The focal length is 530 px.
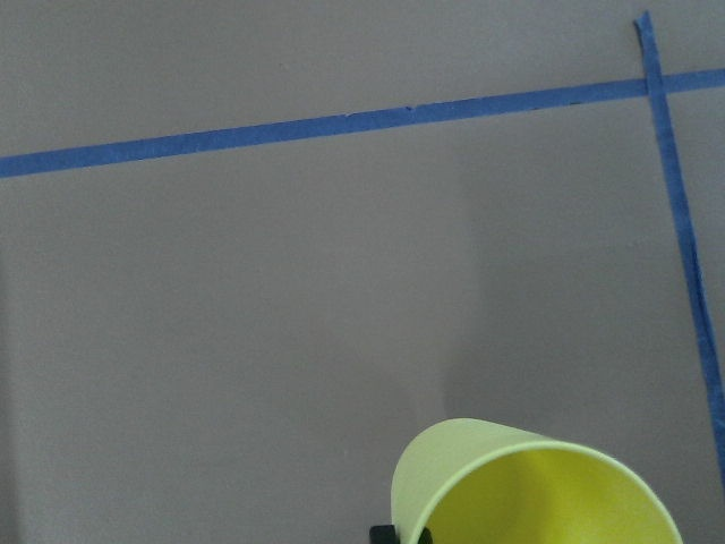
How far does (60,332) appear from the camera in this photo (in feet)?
0.803

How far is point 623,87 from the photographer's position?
280 mm

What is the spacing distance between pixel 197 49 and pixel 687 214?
0.265 metres

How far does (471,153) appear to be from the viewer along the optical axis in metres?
0.269

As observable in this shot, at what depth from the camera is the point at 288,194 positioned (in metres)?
0.259

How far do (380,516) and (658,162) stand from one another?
0.756 ft

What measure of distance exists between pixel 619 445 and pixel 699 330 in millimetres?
74

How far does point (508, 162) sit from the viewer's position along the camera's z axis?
271 millimetres

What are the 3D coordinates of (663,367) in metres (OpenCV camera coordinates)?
(0.154, 0.047, 0.269)

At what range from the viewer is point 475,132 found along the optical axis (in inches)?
10.65

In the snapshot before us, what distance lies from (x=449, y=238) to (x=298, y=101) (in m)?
0.102

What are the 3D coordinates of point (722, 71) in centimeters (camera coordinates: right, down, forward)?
(19.6, -11.1, 28.5)

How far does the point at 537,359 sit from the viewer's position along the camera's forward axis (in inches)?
10.40

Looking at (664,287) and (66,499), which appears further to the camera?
(664,287)

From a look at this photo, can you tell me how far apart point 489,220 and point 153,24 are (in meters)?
0.194

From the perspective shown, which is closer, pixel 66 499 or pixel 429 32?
pixel 66 499

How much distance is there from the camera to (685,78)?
0.283 m

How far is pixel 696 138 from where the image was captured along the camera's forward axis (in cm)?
28.1

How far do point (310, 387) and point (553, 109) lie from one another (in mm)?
189

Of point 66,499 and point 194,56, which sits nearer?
point 66,499

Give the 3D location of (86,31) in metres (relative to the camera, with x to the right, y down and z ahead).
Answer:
(-0.135, -0.119, 0.256)
